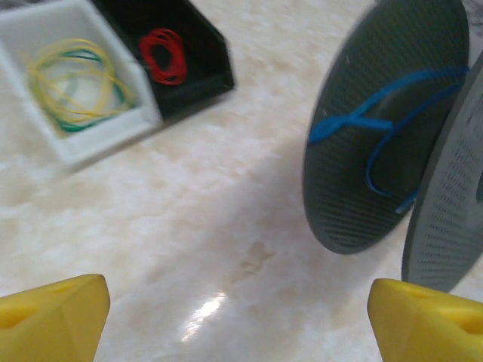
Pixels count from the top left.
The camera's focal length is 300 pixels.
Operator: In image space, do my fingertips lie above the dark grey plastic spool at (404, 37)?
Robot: No
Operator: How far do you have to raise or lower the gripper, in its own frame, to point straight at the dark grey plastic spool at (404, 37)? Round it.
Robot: Up 7 cm
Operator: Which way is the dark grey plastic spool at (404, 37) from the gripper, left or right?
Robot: Right
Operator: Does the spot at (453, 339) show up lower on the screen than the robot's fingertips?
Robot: Yes
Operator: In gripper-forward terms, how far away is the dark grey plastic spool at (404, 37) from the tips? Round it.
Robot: 13 cm
